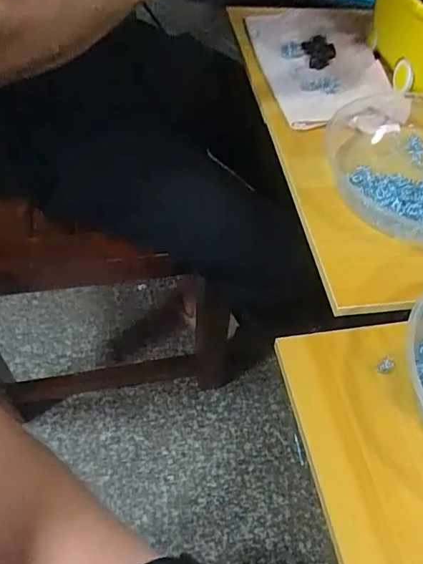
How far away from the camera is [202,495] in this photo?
830 millimetres

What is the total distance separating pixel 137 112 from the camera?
2.414ft

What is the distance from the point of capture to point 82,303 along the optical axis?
3.514ft

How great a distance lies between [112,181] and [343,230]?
345mm

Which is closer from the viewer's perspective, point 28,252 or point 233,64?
point 28,252

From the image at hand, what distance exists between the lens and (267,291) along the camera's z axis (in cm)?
67.3

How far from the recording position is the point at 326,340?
1.370ft

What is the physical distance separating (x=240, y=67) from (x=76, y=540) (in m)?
0.656

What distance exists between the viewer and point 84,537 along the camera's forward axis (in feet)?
0.889

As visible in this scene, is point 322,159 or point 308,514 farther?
point 308,514

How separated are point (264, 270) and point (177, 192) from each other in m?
0.177

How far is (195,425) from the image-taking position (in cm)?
90.7

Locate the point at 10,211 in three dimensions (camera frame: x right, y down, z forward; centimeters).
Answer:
(-24.9, -8.5, 66.6)

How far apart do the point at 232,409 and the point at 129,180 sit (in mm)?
459

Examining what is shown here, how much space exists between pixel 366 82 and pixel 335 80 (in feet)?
0.137

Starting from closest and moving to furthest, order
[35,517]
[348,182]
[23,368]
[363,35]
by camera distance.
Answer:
[35,517] → [348,182] → [363,35] → [23,368]

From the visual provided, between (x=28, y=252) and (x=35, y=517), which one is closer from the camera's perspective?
(x=35, y=517)

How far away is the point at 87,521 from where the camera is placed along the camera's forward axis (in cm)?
27.9

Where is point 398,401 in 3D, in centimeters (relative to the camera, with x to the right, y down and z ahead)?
(14.7, 9.4, 38.0)

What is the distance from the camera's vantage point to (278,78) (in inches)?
26.77

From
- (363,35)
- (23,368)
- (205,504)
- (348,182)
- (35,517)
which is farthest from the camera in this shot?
(23,368)

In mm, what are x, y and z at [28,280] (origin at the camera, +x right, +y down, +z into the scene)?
(-216, 1, 625)

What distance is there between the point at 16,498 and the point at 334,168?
451 mm
